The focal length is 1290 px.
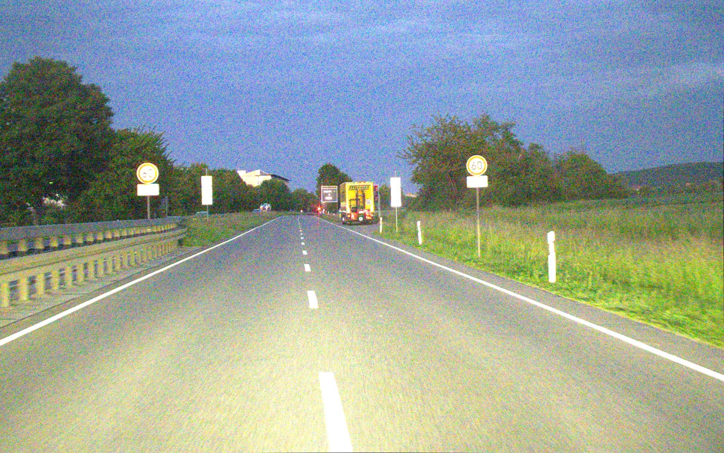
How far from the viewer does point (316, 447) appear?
8248mm

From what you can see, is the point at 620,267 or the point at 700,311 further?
the point at 620,267

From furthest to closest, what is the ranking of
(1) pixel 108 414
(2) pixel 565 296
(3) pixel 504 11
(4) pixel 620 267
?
(3) pixel 504 11 → (4) pixel 620 267 → (2) pixel 565 296 → (1) pixel 108 414

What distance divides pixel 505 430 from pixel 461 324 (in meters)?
8.03

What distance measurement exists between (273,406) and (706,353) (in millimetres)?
5762

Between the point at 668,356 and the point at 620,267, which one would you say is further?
the point at 620,267

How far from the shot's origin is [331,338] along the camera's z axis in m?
15.1

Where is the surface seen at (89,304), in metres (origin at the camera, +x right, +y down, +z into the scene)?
(-4.13, 1.26, 19.77)

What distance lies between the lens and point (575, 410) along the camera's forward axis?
387 inches

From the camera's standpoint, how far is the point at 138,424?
903 centimetres

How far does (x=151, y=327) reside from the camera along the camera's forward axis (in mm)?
16327

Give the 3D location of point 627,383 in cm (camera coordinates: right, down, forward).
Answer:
(236, 141, 1137)

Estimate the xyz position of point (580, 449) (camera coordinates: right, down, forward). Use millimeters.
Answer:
(1412, 1438, 8244)

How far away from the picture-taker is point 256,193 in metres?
77.2

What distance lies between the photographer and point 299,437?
340 inches

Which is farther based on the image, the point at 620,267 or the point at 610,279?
the point at 620,267

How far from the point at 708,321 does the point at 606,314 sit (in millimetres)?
1656

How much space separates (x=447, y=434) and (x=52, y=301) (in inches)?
501

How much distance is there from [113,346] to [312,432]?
5.98 meters

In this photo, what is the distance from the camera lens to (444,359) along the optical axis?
13192mm

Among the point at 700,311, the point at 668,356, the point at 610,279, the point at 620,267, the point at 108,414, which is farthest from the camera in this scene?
the point at 620,267

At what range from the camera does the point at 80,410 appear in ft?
31.8

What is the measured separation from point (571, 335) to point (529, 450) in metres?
7.46
